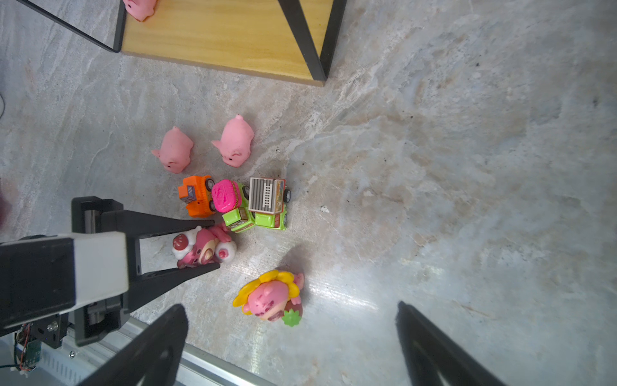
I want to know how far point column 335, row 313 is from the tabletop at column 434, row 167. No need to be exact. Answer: 16 cm
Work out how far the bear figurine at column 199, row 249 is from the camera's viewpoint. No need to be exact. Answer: 20 cm
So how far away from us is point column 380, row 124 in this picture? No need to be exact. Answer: 20 cm
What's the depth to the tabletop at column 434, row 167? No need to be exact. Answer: 18 cm
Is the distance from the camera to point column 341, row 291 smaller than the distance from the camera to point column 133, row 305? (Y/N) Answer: N
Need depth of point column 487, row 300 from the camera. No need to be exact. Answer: 17 cm
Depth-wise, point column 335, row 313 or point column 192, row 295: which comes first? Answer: Point column 335, row 313
